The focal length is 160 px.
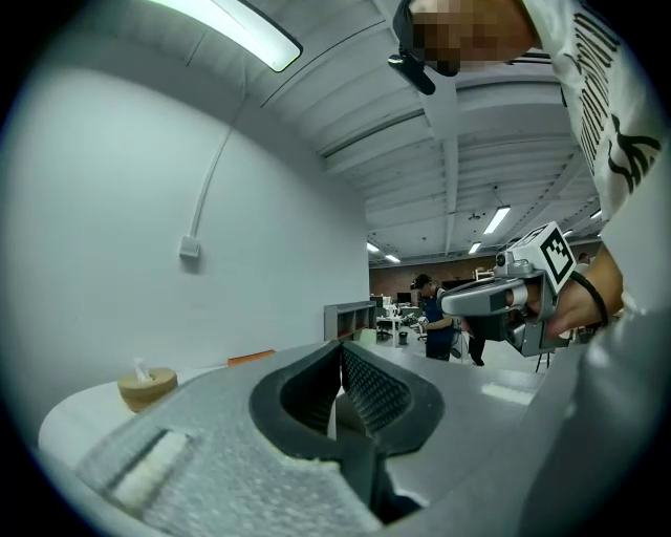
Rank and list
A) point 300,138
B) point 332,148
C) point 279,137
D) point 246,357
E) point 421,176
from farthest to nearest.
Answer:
point 421,176, point 332,148, point 300,138, point 279,137, point 246,357

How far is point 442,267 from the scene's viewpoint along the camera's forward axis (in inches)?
185.02

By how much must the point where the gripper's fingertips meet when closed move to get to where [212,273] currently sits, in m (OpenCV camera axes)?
(-0.623, -0.015, 0.556)

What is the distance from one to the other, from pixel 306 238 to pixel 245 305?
67.9 cm

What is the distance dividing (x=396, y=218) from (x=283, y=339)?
113.96 inches

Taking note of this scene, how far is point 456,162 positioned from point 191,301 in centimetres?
231.0

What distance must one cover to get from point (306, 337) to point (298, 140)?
5.681ft

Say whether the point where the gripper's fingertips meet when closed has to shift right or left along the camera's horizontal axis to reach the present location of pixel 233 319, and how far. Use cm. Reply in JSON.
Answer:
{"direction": "left", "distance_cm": 55.2}

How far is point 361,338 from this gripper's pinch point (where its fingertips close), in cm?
167.1

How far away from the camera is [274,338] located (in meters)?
0.913

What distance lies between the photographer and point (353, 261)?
6.048 feet

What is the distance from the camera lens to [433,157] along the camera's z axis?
140.7 cm

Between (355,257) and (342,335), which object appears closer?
(342,335)

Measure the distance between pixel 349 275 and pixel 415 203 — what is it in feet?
5.825

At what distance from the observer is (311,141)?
51.85 inches

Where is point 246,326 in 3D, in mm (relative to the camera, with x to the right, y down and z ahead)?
(-499, 341, 780)

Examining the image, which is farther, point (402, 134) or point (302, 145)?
point (302, 145)

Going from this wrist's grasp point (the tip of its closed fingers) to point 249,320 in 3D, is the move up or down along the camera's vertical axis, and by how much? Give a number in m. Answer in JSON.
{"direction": "down", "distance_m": 0.256}

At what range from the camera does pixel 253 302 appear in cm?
83.3

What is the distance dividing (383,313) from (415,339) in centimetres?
134.9

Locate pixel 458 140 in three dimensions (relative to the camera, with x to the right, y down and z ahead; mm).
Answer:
(1248, -1286, 1113)

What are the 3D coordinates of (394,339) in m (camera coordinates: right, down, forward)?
(1.423, 1.807, 3.534)

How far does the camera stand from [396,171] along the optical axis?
1716 mm

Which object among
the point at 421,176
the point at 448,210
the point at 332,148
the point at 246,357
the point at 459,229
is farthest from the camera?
the point at 459,229

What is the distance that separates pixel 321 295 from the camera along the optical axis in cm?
132.9

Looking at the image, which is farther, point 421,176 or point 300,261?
point 421,176

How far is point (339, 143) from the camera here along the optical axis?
1.344 m
